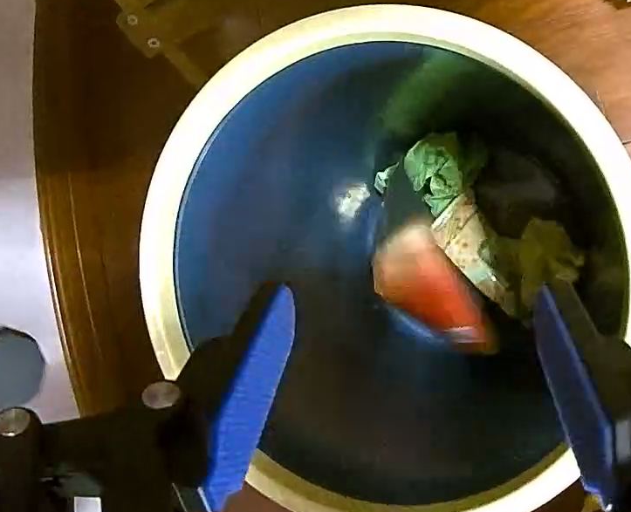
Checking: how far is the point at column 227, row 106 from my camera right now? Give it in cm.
approximately 25.8 cm

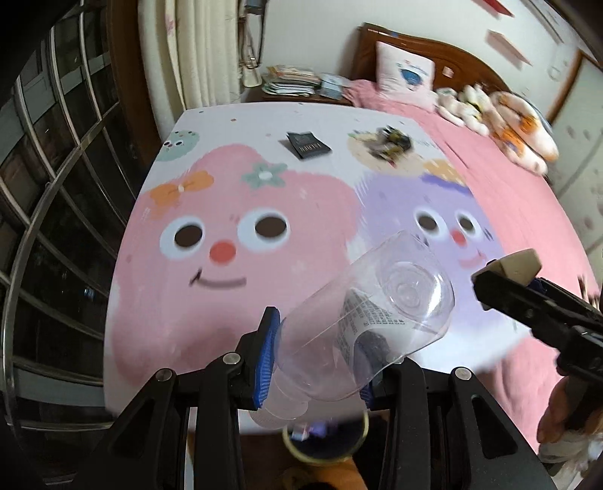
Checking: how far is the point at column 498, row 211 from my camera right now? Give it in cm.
approximately 67.6 cm

